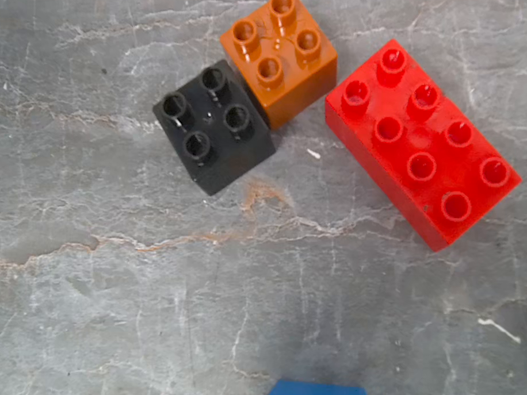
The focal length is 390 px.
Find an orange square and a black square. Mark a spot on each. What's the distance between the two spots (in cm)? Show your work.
Orange square: pixel (283, 56), depth: about 13.7 cm
Black square: pixel (214, 125), depth: about 13.7 cm
Offset across the image: about 3.4 cm
Depth offset = 13.7 - 13.7 = 0.0 cm
Straight-line distance = sqrt(offset across the image^2 + depth offset^2) = sqrt(3.4^2 + 0.0^2) = 3.4 cm
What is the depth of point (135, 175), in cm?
15.7
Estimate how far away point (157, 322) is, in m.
0.149
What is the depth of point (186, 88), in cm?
13.9
